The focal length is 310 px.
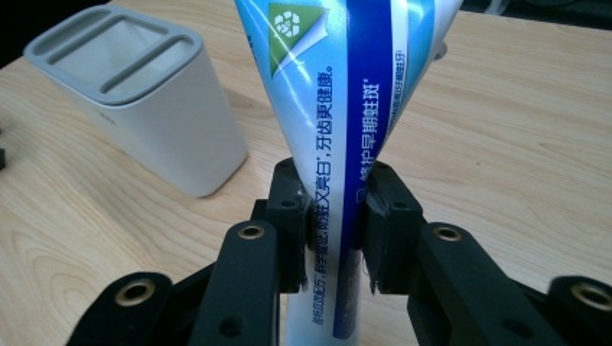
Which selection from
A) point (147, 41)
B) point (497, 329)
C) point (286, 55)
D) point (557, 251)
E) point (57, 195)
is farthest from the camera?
point (57, 195)

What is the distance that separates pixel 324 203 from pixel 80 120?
394 mm

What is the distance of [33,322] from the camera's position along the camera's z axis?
0.752ft

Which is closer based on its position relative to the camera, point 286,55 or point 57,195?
point 286,55

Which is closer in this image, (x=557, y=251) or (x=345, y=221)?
(x=345, y=221)

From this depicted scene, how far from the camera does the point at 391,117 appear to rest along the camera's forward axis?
0.077m

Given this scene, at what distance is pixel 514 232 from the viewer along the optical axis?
0.686ft

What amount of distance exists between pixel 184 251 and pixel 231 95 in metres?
0.179

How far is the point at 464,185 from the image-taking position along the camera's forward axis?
0.236m

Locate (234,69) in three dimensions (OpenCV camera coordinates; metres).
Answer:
(-0.083, -0.123, 0.371)

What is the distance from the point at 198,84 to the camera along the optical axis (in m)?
0.205

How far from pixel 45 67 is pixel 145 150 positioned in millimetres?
89

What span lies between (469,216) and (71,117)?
433mm

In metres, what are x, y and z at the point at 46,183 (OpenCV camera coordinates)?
(-0.260, 0.010, 0.314)

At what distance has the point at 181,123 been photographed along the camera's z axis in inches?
8.14

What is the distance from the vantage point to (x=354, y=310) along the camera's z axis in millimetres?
110

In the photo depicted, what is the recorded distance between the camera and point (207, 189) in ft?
0.851

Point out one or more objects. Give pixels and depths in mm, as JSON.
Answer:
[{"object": "holder", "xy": [155, 108], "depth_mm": 187}, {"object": "tube", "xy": [347, 130], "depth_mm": 77}]
